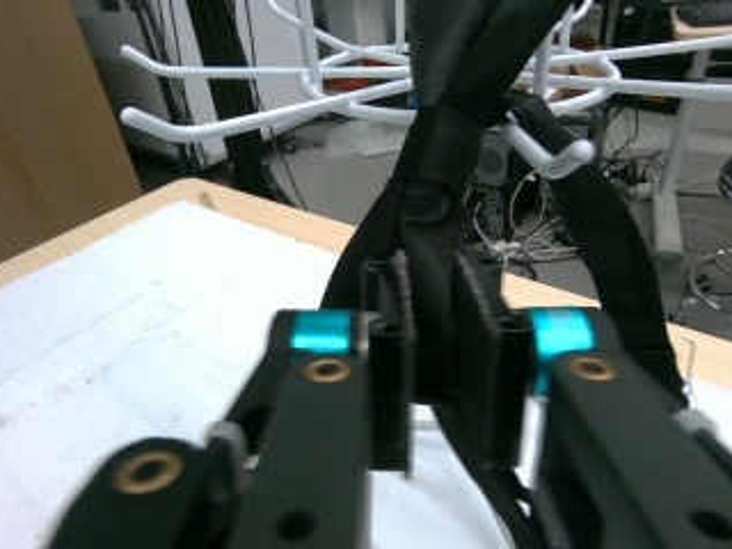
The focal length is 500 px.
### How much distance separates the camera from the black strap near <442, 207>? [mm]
107 millimeters

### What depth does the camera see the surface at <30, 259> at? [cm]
52.8 centimeters

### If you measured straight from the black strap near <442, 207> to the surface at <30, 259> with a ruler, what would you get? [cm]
56.1 centimeters

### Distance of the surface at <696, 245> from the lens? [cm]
149.6 centimeters

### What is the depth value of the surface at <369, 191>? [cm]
209.2 centimeters

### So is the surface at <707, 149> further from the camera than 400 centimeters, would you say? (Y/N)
N

